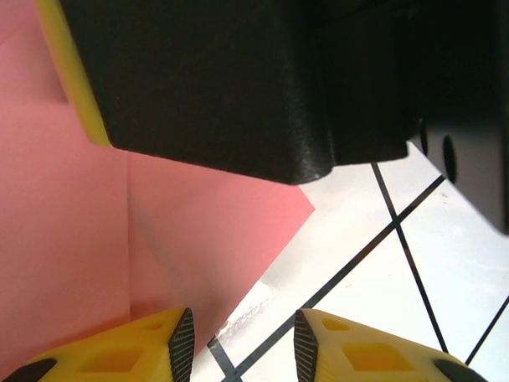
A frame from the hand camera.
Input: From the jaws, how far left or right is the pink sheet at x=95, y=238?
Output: left 4.1 centimeters
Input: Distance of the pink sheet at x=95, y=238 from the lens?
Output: 9.1 centimeters
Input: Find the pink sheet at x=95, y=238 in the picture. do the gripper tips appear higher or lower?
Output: lower
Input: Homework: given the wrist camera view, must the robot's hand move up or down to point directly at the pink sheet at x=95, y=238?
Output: up
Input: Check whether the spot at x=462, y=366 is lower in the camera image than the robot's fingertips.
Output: yes
